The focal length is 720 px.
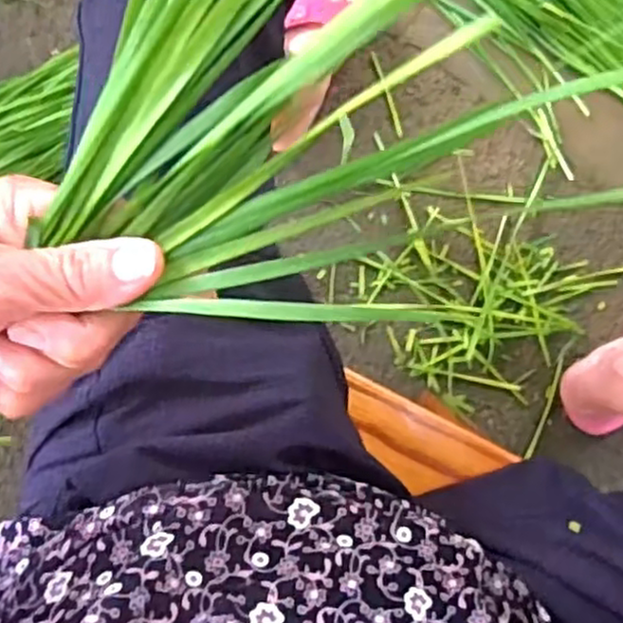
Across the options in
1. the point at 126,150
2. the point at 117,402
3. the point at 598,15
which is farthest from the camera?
the point at 598,15

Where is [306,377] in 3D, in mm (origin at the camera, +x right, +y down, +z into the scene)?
(-2, 31, 342)

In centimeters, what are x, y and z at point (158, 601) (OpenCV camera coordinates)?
(-5.7, 10.9, 28.5)

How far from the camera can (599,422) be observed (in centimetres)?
77.6

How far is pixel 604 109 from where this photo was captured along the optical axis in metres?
0.816

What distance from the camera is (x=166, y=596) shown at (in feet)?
0.947

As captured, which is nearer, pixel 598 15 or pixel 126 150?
pixel 126 150

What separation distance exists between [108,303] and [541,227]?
674 millimetres

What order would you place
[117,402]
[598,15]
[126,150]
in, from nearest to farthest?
[126,150] < [117,402] < [598,15]

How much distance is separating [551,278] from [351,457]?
53.1 cm

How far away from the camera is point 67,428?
0.369 meters

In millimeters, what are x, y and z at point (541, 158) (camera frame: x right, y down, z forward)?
(269, -179, 811)

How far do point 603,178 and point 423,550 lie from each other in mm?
625

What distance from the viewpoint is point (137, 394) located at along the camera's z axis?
352 mm

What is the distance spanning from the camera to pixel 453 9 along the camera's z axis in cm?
77.9

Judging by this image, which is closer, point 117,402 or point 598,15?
point 117,402

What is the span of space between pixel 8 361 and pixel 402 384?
2.003ft

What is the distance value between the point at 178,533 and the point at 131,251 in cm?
13.5

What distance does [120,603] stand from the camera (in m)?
0.272

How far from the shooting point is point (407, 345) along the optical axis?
810mm

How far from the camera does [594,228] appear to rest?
81.3 cm

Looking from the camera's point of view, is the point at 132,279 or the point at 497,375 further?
the point at 497,375

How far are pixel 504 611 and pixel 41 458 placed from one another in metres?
0.239
